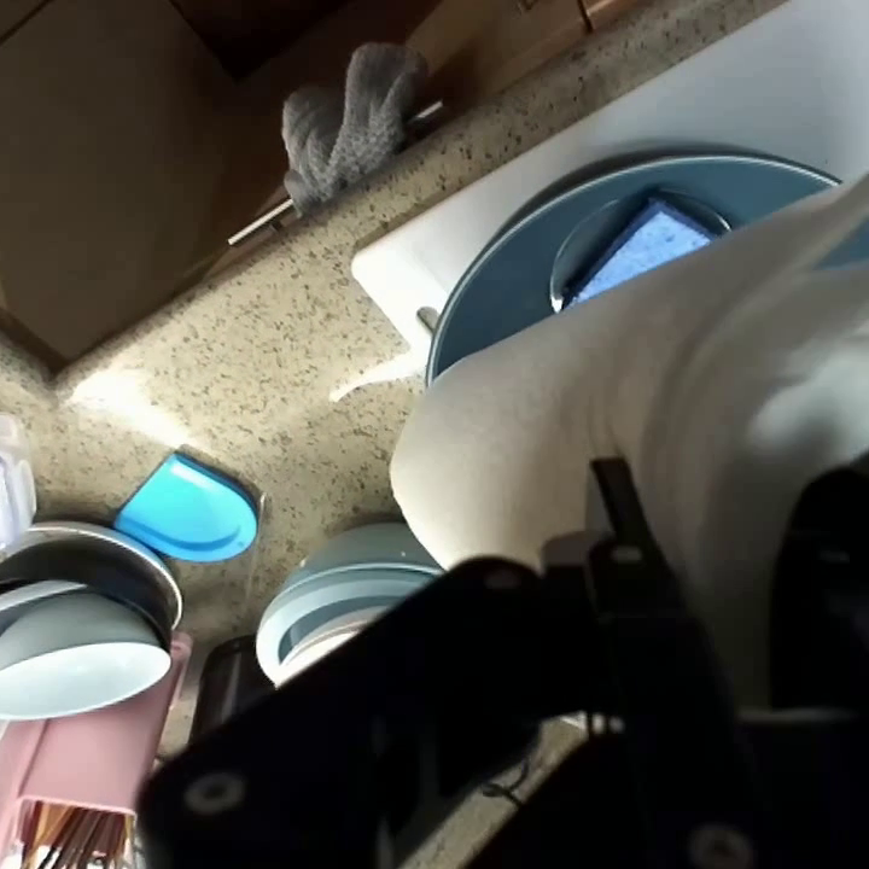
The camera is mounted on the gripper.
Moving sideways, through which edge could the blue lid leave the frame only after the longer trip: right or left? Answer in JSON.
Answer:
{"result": "right"}
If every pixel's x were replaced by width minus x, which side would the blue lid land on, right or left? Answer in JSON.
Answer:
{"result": "right"}
